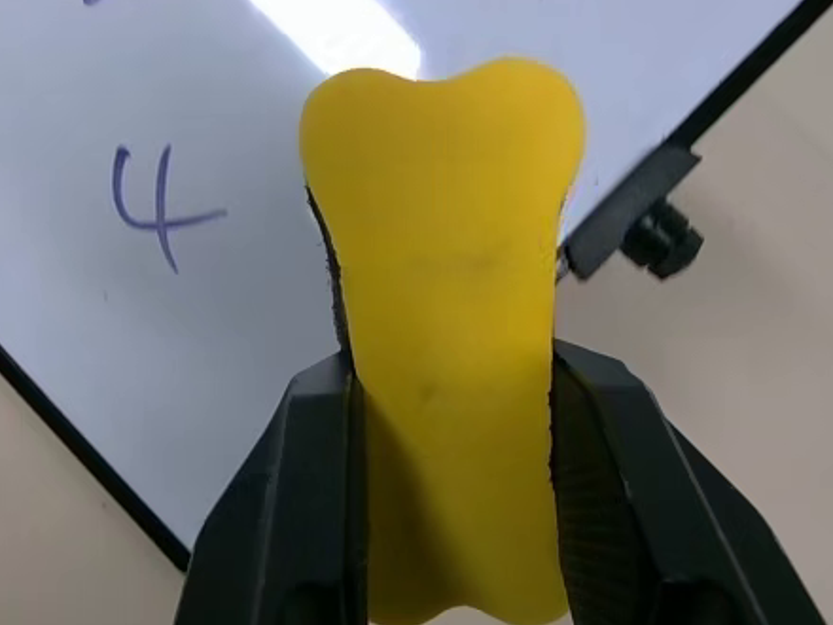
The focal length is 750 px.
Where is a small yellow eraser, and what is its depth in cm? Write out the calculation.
Pixel: (438, 182)
Endpoints: (442, 83), (449, 607)
Apparent size = sqrt((449 - 442)**2 + (607 - 83)**2) = 524 px
Physical size ~ 6.4 cm
Depth = focal length * physical size / apparent size = 750 * 6.4 / 524 = 9.2 cm
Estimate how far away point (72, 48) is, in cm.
16.5
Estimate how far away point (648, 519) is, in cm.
6.6
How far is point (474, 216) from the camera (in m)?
0.089
